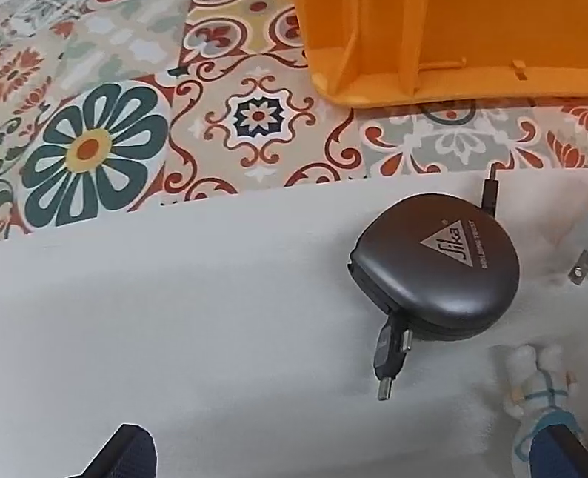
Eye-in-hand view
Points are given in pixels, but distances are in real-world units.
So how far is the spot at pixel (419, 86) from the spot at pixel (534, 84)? ~2.4 inches
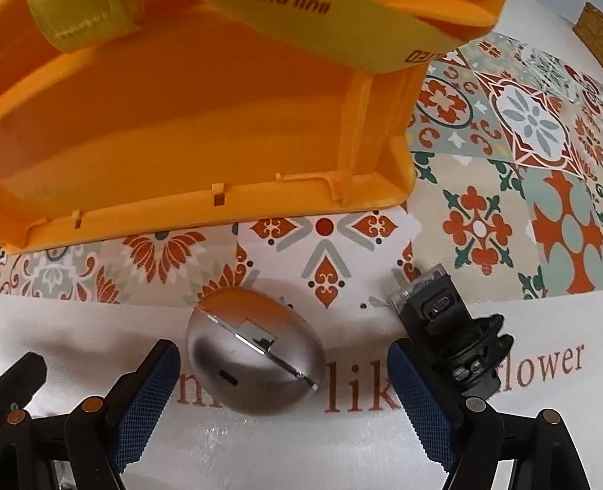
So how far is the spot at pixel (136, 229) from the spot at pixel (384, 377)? ~5.9 inches
